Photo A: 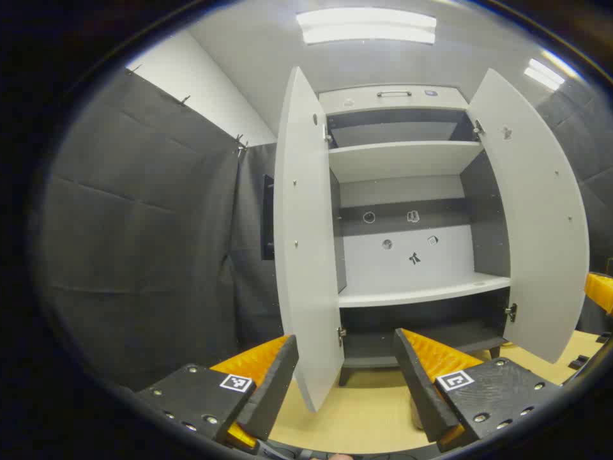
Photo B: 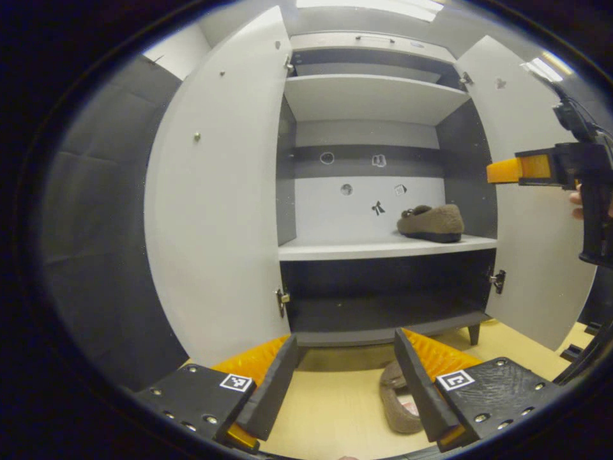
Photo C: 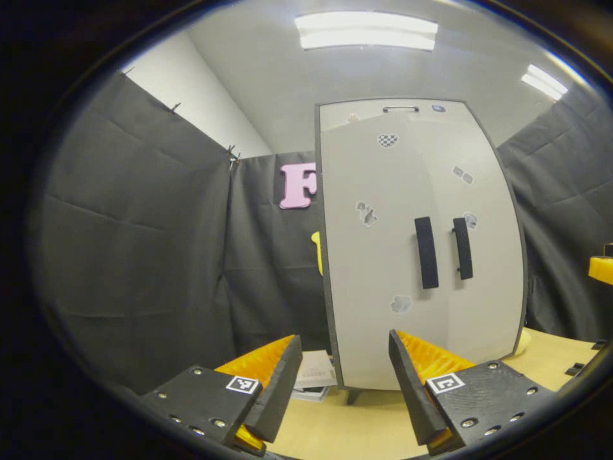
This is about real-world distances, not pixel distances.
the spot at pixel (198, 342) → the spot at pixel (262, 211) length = 856 mm.
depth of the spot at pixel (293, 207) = 1151 mm.
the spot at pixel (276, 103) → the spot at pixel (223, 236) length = 2179 mm.
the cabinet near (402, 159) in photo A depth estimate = 558 mm.
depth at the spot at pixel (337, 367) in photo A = 354 mm.
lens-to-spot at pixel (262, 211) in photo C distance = 1160 mm.
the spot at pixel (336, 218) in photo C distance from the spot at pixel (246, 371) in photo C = 424 mm.
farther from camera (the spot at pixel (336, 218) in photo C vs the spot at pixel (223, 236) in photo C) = The spot at pixel (223, 236) in photo C.
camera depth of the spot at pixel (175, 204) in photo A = 823 mm.
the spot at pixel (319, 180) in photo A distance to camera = 421 mm.
